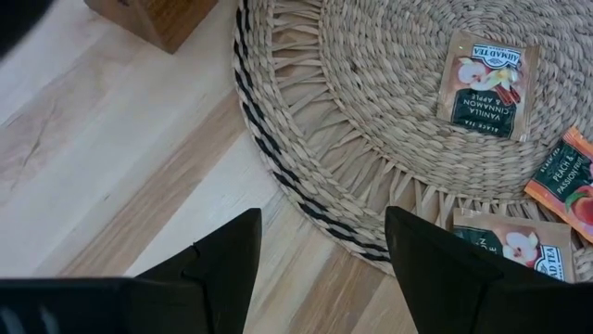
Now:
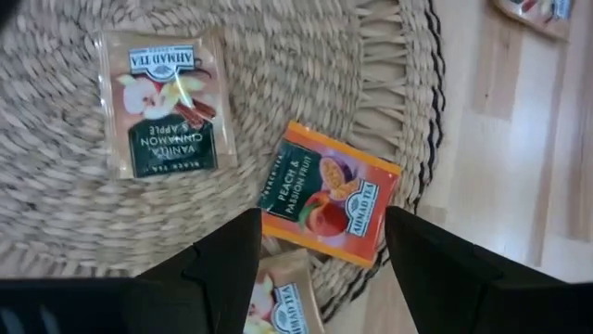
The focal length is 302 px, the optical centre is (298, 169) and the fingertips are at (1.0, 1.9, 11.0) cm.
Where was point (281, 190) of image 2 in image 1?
[556, 172]
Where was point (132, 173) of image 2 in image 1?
[450, 118]
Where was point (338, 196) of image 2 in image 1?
out of view
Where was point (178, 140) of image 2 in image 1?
[490, 108]
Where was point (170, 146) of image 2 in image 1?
[484, 110]
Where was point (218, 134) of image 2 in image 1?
[518, 115]
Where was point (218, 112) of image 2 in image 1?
[521, 101]
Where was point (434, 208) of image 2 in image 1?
out of view
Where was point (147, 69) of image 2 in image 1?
[484, 57]
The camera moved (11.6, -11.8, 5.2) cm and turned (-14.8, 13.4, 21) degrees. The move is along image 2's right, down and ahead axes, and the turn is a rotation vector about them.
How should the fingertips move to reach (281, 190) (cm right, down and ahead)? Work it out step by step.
In image 1: (556, 172)
Lens distortion: small
Without the rotation = (556, 172) rotated by (14.8, -13.4, -21) degrees = (438, 25)
Parallax in y = 25 − 190 = -165 px
Pixels from centre = 25 − 169 = -144 px
Depth = (focal length × move down − pixels from centre × move ahead) ÷ parallax = (302 × (-11.8) − (-144) × 5.2) ÷ (-165) = (-3563.6 − (-748.8)) ÷ (-165) = -2814.8 ÷ (-165) = 17.1 cm
Right of the camera = (x − centre x) × depth ÷ focal length = (281 − 298) × 17.1 ÷ 302 = -1.0 cm
Down from the camera = (y − centre y) × depth ÷ focal length = (190 − 169) × 17.1 ÷ 302 = 1.2 cm
Offset = (right, down, depth) − fingertips = (-1.0, 1.2, 17.1) − (1.0, 1.9, 11.0) = (-2.0, -0.7, 6.1) cm
Between the fingers? no
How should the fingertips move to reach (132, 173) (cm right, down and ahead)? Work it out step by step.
In image 1: (450, 118)
Lens distortion: small
Without the rotation = (450, 118) rotated by (14.8, -13.4, -21) degrees = (339, 0)
Parallax in x = 339 − 132 = 207 px
Pixels from centre = 339 − 298 = 41 px
Depth = (focal length × move right − pixels from centre × move ahead) ÷ parallax = (302 × 11.6 − 41 × 5.2) ÷ 207 = (3503.2 − 213.2) ÷ 207 = 3290 ÷ 207 = 15.9 cm
Right of the camera = (x − centre x) × depth ÷ focal length = (132 − 298) × 15.9 ÷ 302 = -8.7 cm
Down from the camera = (y − centre y) × depth ÷ focal length = (173 − 169) × 15.9 ÷ 302 = 0.2 cm
Offset = (right, down, depth) − fingertips = (-8.7, 0.2, 15.9) − (1.0, 1.9, 11.0) = (-9.7, -1.7, 4.9) cm
Between the fingers? no
